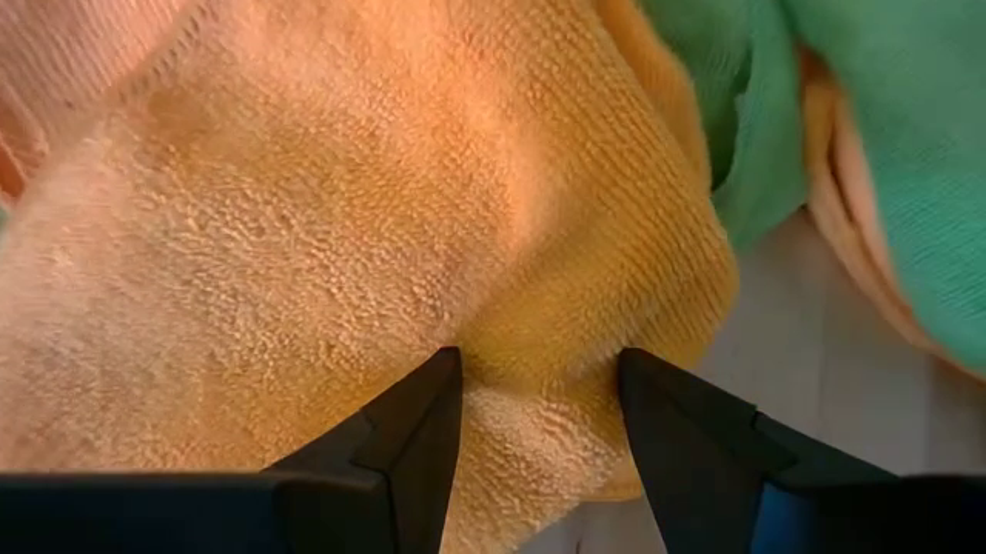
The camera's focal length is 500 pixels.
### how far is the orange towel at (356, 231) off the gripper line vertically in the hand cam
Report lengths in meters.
0.031 metres up

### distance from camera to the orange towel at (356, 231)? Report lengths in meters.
0.097 metres

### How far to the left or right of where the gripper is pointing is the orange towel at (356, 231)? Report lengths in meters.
0.038 metres to the left

